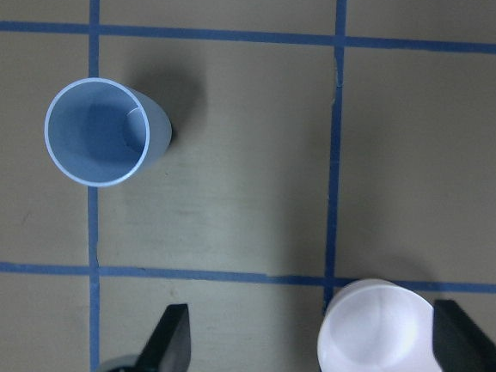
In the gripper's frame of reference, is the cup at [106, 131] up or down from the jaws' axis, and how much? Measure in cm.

6.6 up

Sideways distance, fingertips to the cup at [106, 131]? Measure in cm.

17.5 left

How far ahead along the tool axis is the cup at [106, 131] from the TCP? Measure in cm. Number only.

22.2

